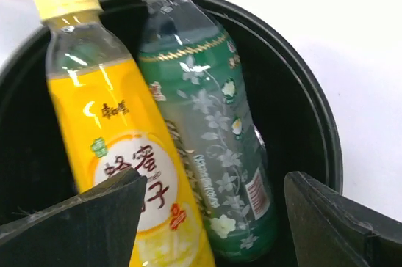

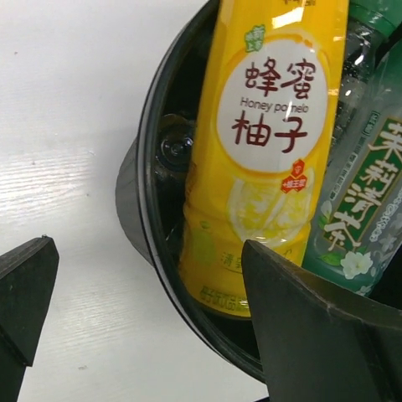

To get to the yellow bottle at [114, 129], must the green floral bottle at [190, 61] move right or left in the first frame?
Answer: left
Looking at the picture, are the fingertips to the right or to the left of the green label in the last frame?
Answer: left
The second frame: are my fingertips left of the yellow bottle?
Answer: yep
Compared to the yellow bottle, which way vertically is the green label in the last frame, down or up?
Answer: down
